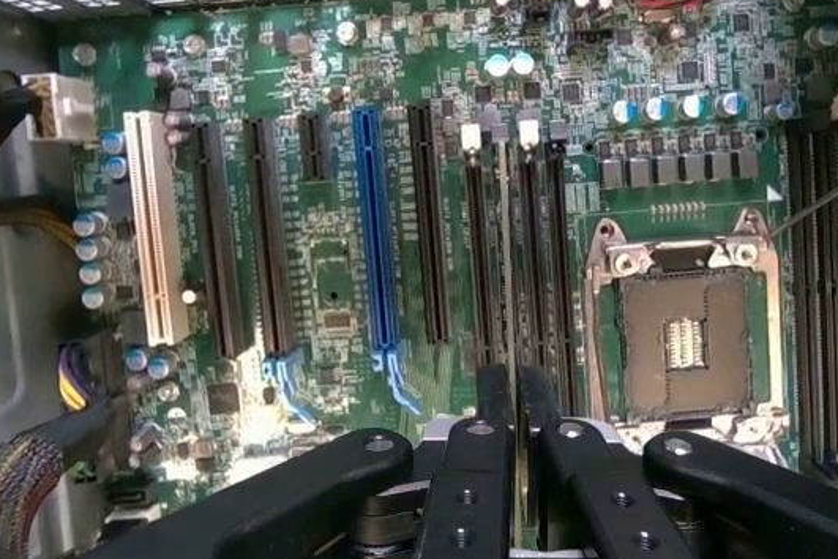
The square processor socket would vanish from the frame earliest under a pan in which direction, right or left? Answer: Left.
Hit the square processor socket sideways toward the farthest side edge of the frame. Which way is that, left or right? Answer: Left.
